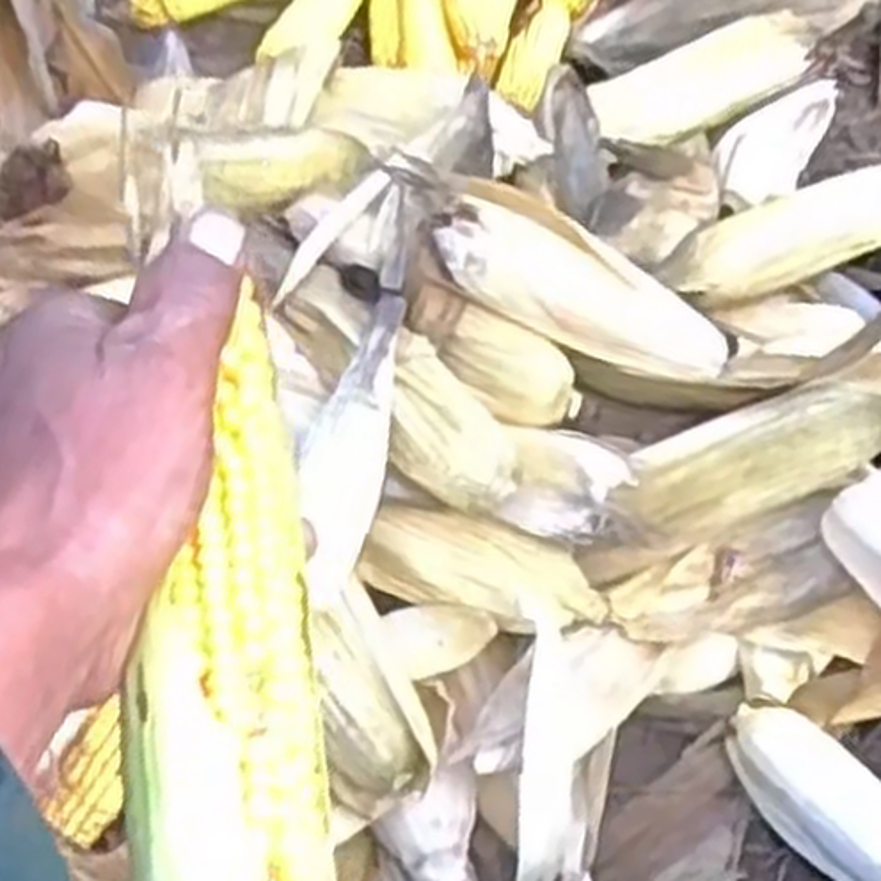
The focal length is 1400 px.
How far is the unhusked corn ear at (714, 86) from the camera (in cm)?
115.7
